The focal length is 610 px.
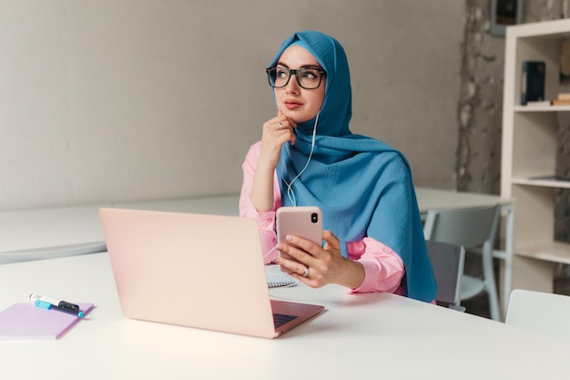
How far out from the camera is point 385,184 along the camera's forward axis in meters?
1.44

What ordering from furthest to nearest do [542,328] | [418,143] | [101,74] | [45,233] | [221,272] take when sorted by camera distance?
1. [418,143]
2. [101,74]
3. [45,233]
4. [542,328]
5. [221,272]

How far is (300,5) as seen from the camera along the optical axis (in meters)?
3.09

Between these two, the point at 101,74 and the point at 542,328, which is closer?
the point at 542,328

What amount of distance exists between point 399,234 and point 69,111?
1.61 metres

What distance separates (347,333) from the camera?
102cm

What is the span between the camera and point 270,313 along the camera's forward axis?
96 centimetres

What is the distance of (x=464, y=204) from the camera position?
8.75ft

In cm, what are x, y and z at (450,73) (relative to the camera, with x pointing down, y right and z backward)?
(-71, 101, -375)

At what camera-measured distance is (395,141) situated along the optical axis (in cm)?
353

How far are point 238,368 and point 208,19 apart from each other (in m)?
2.20

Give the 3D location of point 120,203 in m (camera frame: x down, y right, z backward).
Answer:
(0.06, -0.70, -2.62)

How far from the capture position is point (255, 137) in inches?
118

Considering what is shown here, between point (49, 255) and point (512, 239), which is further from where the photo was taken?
point (512, 239)

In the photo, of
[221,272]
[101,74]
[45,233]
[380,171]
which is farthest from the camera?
[101,74]

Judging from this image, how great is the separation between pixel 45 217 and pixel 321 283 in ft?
4.87

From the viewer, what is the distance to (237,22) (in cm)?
288

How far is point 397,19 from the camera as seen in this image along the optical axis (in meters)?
3.47

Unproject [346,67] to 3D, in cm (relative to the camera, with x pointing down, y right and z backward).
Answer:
(-31, 16, -155)

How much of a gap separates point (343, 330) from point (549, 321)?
0.45 metres

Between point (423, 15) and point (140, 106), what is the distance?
6.04ft

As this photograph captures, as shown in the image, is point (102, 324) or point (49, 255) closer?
point (102, 324)

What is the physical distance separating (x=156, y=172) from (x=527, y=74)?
197 centimetres
